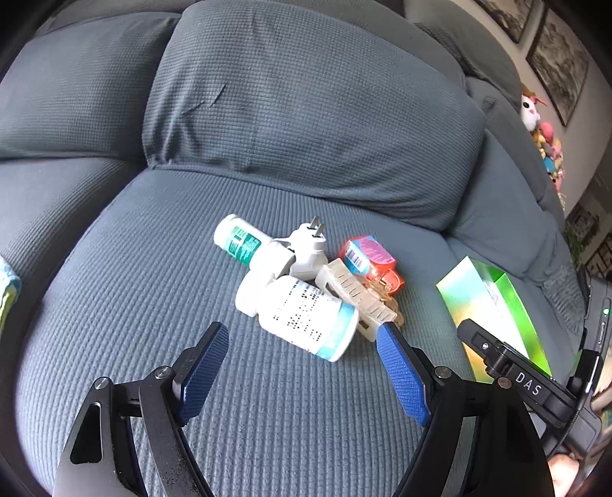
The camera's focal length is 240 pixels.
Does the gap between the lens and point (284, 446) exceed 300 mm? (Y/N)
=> N
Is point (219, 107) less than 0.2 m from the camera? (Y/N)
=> N
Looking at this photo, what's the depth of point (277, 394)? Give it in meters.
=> 0.163
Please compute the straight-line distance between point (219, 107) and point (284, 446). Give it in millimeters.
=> 417
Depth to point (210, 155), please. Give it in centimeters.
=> 34.1
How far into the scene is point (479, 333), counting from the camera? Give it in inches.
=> 5.2
